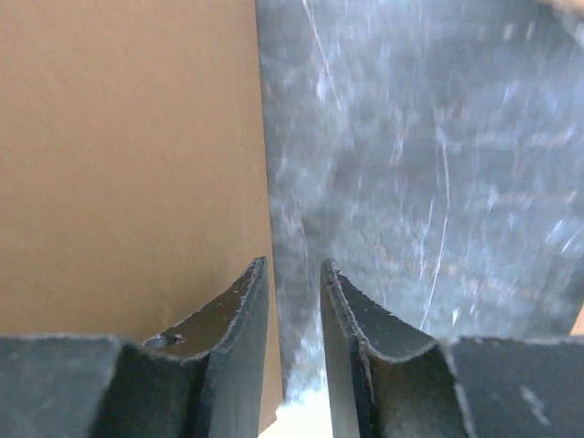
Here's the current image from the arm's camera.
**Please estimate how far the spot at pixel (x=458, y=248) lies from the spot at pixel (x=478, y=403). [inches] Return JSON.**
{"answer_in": 5.5}

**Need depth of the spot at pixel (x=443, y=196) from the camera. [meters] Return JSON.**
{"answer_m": 0.161}

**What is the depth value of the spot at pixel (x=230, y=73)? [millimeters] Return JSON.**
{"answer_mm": 171}

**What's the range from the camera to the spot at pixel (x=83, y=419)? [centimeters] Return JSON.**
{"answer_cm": 3.0}

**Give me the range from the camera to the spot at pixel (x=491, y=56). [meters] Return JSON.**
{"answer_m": 0.151}

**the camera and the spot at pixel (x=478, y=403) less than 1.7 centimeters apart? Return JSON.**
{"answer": false}

